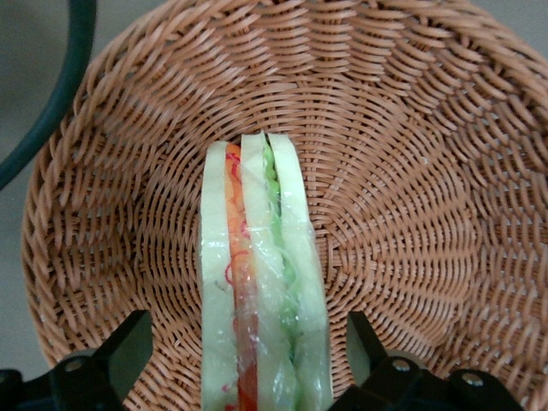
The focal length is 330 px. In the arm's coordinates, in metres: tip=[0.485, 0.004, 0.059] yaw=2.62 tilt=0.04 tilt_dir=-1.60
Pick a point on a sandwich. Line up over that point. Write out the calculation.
Sandwich: at (258, 283)
Going straight down, the gripper lands at: (251, 316)
Offset right in the image: about 0.006 m
Offset up in the image: about 0.028 m
Image right, in the arm's axes = (cos(yaw), sin(yaw)) = (cos(2.62), sin(2.62)) = (-0.867, 0.498)
Image up, in the arm's axes = (-sin(yaw), cos(yaw)) = (-0.498, -0.867)
Move = offset right * image right + offset up * image up = 0.006 * (-0.867, 0.498) + 0.028 * (-0.498, -0.867) = (-0.019, -0.021) m
New position = tip + move = (0.485, 0.004) + (-0.019, -0.021) = (0.466, -0.017) m
Length of the move = sqrt((-0.019)^2 + (-0.021)^2) = 0.028 m
Lined up to begin with (within 0.02 m)? 0.028 >= 0.02, so no
